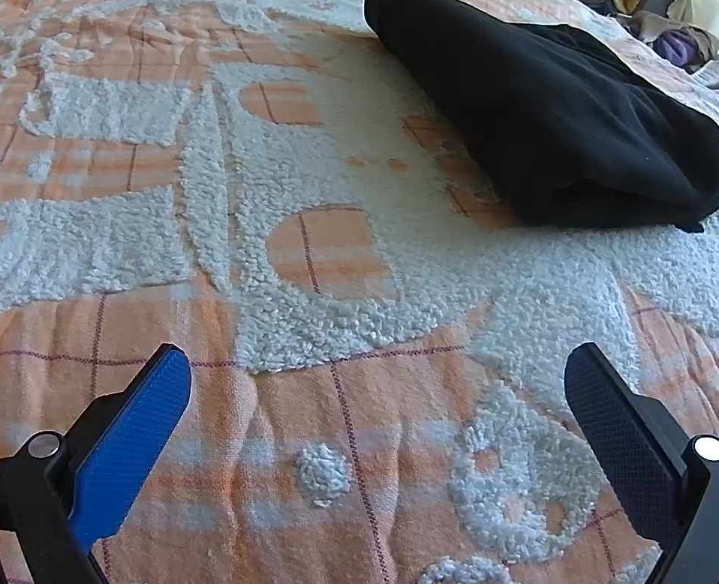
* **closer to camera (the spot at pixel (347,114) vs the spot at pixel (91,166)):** The spot at pixel (91,166).
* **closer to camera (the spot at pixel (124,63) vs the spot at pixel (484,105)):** The spot at pixel (484,105).
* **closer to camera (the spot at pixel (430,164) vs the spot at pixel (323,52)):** The spot at pixel (430,164).
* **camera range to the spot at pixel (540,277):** 187 mm.
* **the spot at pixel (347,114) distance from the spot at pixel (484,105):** 83 mm.
